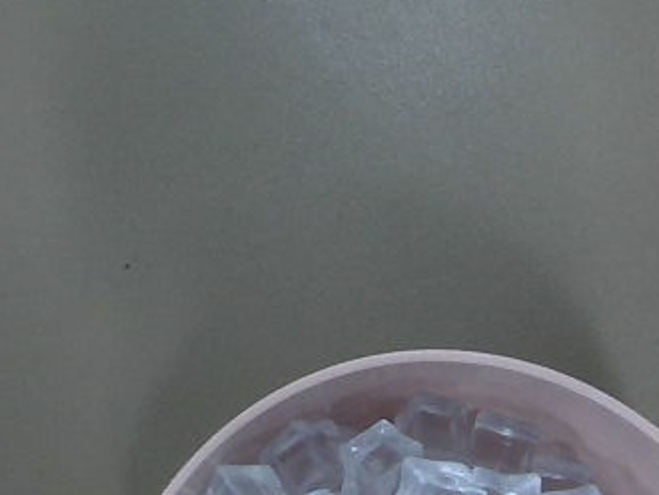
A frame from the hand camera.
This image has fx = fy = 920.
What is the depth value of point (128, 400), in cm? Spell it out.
Thirty-eight centimetres.

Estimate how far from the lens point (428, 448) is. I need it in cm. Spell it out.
Thirty-one centimetres.

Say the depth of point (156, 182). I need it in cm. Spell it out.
Thirty-nine centimetres.

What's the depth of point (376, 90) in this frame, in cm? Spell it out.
Thirty-nine centimetres.

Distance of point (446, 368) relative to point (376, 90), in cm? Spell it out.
Fifteen centimetres.

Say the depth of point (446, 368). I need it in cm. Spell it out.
Twenty-eight centimetres.

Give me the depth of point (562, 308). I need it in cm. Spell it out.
Thirty-seven centimetres.

